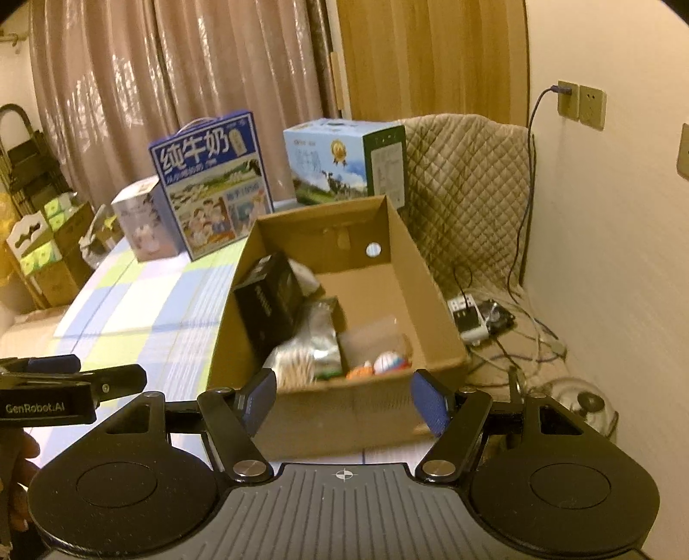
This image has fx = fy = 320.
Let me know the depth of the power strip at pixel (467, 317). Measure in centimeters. ~79 centimeters
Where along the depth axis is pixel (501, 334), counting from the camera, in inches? ~32 inches
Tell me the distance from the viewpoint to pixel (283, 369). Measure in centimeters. ~31 centimeters
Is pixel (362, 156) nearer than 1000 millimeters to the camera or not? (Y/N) Y
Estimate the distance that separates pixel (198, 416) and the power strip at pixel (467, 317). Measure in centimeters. ~80 centimeters
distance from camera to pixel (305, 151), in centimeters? ~68 centimeters
